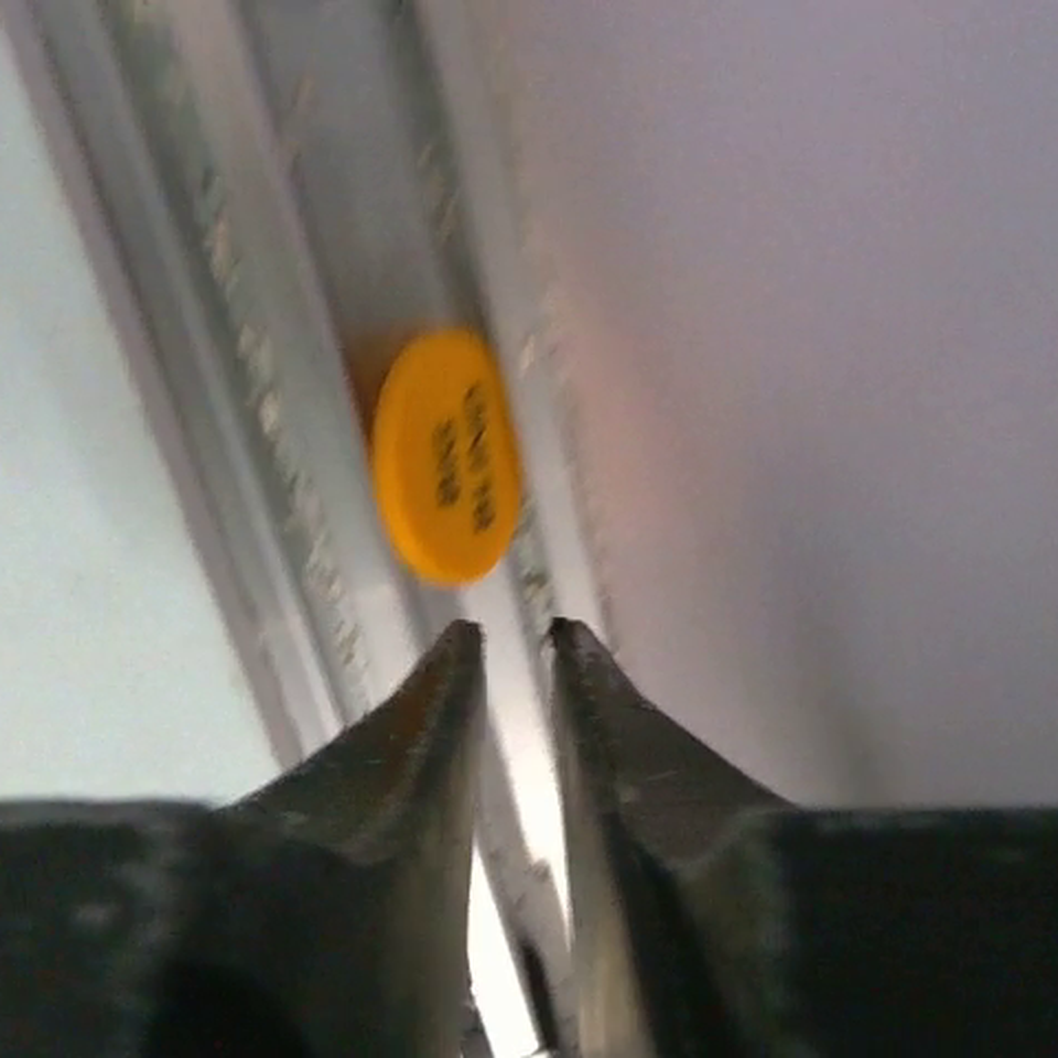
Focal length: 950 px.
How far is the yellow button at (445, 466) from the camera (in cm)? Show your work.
Real size ≈ 4.8 cm
Endpoints: (424, 335), (465, 583)
Apparent size = √((465 − 424)² + (583 − 335)²) = 251 px
Depth = focal length × real size ÷ apparent size = 950 × 4.8 ÷ 251 = 18.2 cm
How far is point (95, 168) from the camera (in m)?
0.139
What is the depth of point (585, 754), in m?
0.093
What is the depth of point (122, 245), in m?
0.142
